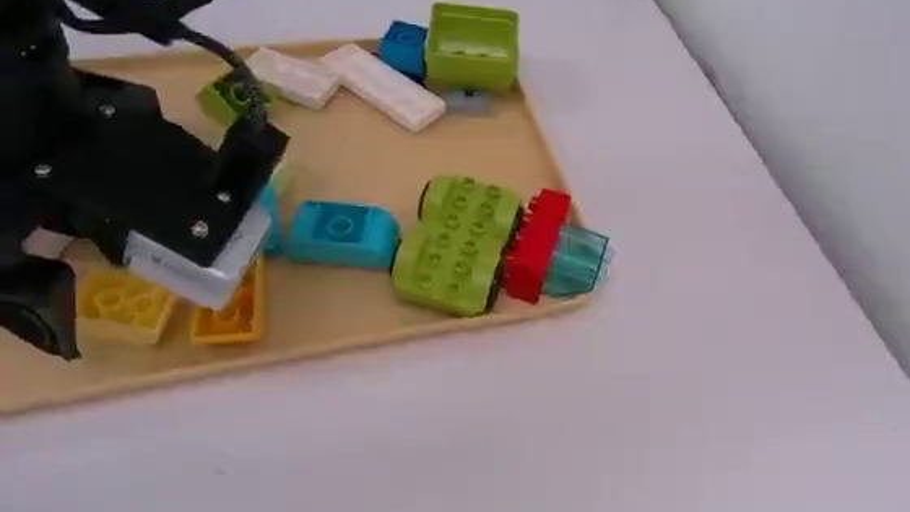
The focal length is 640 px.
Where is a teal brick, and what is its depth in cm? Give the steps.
Position in the image: (342, 234)
Endpoints: (291, 228), (398, 240)
Span in pixels = √((398 - 291)² + (240 - 228)²) = 108 px
True span ≈ 6.1 cm
Distance from the camera = focal length × true span / span in pixels = 640 × 6.1 / 108 = 36.1 cm
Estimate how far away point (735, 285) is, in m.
0.417
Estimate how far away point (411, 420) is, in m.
0.337
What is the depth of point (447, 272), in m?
0.364
